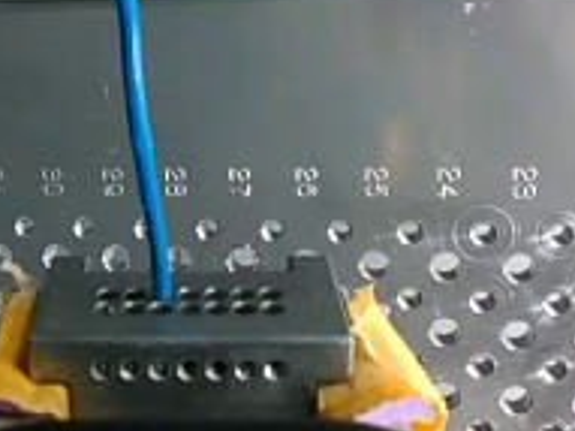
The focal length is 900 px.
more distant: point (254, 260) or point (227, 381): point (254, 260)
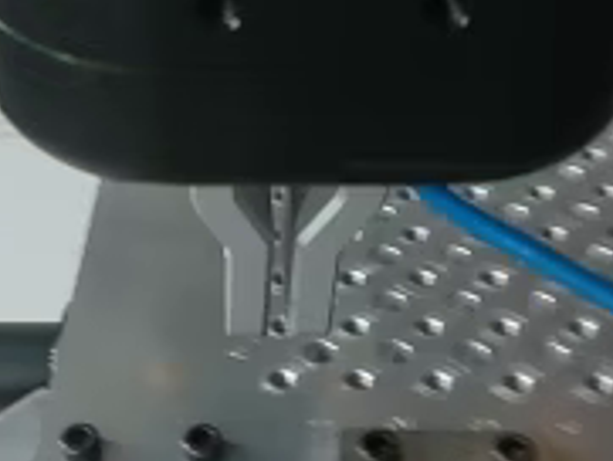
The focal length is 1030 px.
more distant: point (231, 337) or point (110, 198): point (110, 198)
